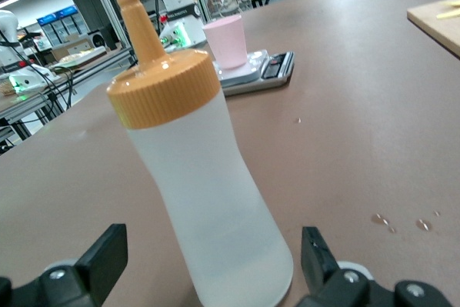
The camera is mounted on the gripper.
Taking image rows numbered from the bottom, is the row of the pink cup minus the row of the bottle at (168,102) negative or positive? Positive
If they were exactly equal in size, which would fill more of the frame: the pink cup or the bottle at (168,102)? The bottle
